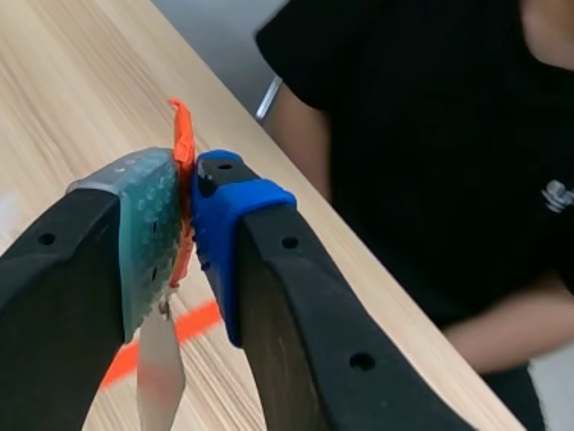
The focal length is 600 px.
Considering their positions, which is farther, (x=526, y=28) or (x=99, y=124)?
(x=99, y=124)

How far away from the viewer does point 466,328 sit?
747 millimetres

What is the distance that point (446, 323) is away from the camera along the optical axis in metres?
0.767

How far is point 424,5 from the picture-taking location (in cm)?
57.8

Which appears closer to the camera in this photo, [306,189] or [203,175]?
[203,175]

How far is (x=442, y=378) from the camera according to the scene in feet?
1.846

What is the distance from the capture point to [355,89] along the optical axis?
2.221 feet

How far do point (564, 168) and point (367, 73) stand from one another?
21.8cm

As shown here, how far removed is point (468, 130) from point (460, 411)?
0.265m

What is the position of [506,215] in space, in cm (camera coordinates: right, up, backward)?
(22.7, 0.1, -63.9)

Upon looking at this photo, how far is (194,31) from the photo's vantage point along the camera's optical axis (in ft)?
3.184

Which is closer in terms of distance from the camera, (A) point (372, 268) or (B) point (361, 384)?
(B) point (361, 384)

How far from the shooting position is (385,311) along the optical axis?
0.584 meters

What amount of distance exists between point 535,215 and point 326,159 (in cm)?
25.3

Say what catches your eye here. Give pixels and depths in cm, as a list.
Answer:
- strip (198, 320): 50.7 cm

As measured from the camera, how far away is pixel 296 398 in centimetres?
7.4

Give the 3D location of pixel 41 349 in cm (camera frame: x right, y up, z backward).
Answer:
(-3.3, -1.8, -7.9)

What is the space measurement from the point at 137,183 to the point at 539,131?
543 mm
